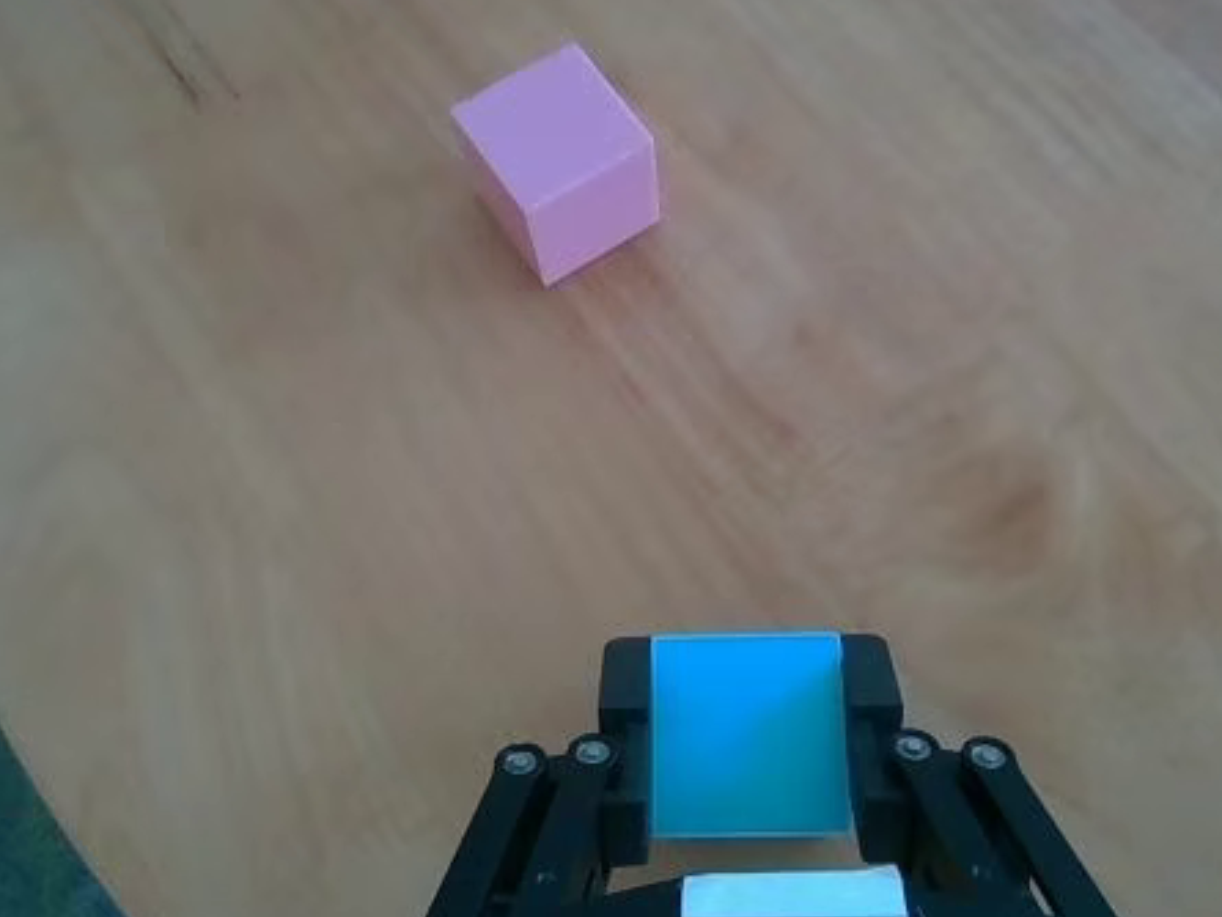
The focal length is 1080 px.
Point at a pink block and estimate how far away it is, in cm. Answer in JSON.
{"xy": [561, 146], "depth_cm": 21.1}
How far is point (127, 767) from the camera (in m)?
0.195
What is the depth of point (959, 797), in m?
0.135
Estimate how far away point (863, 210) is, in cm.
23.9
